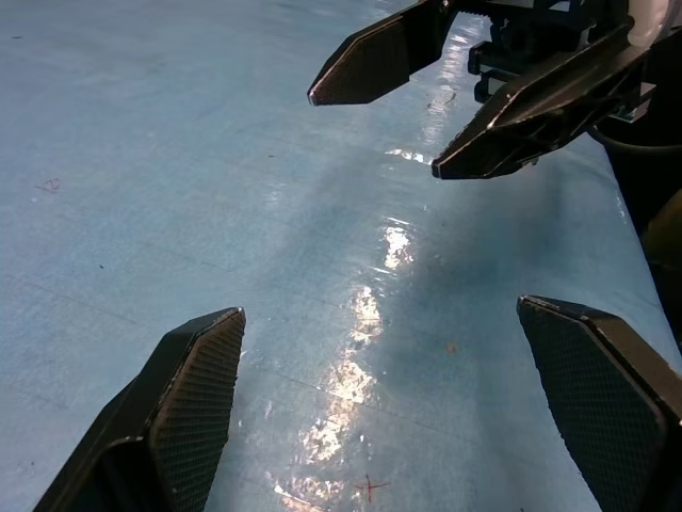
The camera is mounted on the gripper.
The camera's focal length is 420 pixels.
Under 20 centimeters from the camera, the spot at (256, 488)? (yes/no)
Yes.
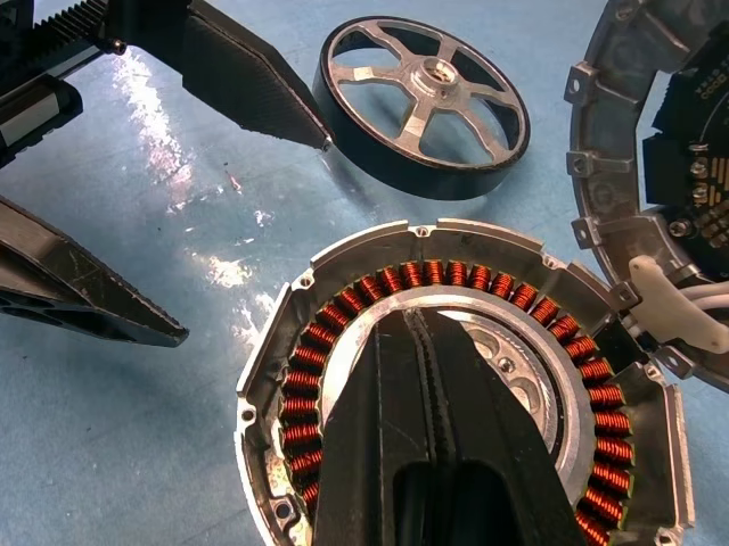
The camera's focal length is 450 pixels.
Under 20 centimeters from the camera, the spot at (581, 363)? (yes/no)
Yes.
